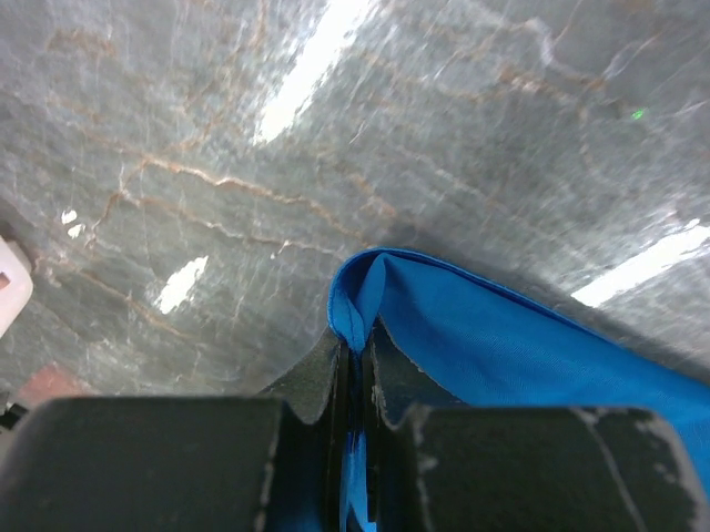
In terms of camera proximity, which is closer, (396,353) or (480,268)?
(396,353)

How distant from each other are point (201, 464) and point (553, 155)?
0.123 meters

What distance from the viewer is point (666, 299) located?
5.47 inches

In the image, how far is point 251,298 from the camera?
190 mm

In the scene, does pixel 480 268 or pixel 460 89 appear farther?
pixel 480 268

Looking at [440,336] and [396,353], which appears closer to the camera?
[396,353]

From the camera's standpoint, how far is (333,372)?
0.305 feet

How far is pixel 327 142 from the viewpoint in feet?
0.457

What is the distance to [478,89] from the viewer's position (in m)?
0.119

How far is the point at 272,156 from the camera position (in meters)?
0.148

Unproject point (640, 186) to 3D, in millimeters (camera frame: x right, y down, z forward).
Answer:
(79, -23, 122)

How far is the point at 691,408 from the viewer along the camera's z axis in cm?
15.4

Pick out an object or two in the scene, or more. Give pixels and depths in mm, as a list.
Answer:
- napkin (500, 345): 163 mm

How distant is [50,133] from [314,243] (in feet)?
0.368

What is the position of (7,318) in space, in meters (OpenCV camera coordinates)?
(-0.166, 0.024, 0.201)

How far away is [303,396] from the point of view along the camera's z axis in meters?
0.080

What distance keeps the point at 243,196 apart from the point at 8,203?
0.406 feet

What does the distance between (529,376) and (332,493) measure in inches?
5.02
